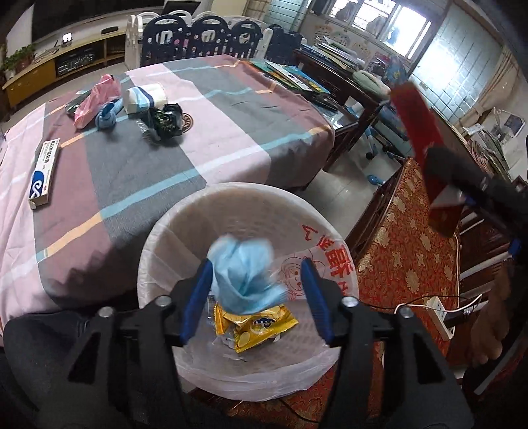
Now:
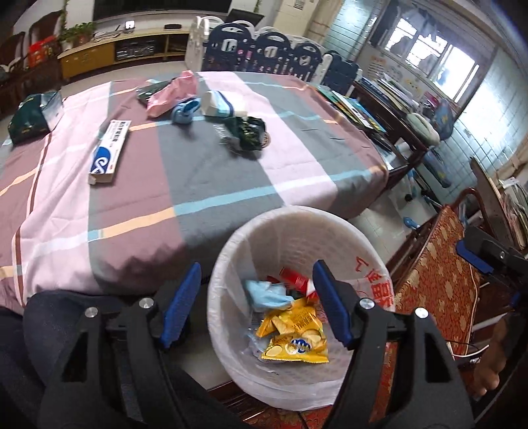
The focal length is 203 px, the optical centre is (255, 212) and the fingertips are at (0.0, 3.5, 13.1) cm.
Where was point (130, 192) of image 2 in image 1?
[63, 207]
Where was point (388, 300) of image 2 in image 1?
[347, 266]
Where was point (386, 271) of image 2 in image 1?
[338, 235]
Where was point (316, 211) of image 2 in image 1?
[245, 184]
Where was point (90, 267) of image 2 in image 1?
[42, 287]
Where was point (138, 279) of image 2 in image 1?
[84, 289]
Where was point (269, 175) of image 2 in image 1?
[190, 158]
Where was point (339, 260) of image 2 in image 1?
[286, 232]
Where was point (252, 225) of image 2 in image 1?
[172, 213]
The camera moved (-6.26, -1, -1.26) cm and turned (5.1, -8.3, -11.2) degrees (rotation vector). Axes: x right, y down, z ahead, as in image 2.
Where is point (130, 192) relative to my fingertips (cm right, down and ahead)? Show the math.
In image 1: (63, 207)
Lens distortion: too large to triangulate
Estimated depth ≈ 24.0 cm
Right of the camera ≈ -17.2 cm
Down from the camera ≈ -2.7 cm
Offset = (right, down, depth) - fingertips = (-17.2, -2.7, 24.0) - (0.0, 3.5, 13.1) = (-17.2, -6.2, 10.9) cm
Is that point where the fingertips would close? no
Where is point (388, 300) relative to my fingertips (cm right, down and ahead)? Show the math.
In image 1: (347, 266)
Lens distortion: too large to triangulate
Estimated depth ≈ 24.9 cm
Right of the camera ≈ 21.2 cm
Down from the camera ≈ 14.0 cm
Offset = (right, down, depth) - fingertips = (21.2, 14.0, 24.9) - (0.0, 3.5, 13.1) = (21.2, 10.5, 11.8) cm
Is that point where the fingertips would close? no
